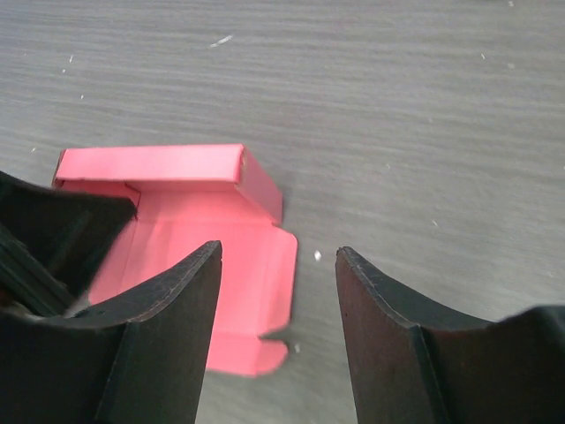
Question: dist the spot at (355,335) to the spot at (81,46)?
A: 44 millimeters
B: 95 millimeters
C: 443 millimeters
D: 205 millimeters
Answer: C

Question: depth of the spot at (272,87)
A: 305 millimeters
B: 186 millimeters
Answer: A

Question: Which is nearer to us in this shot, the spot at (355,335) or the spot at (81,46)?
A: the spot at (355,335)
B: the spot at (81,46)
Answer: A

Question: Would the spot at (504,23) be more than 500 millimeters from the camera in this shot?
A: No
B: Yes
Answer: A

Question: Need depth of the spot at (411,342) from the camera.
A: 19 millimeters
B: 11 millimeters
C: 35 millimeters
D: 63 millimeters
Answer: D

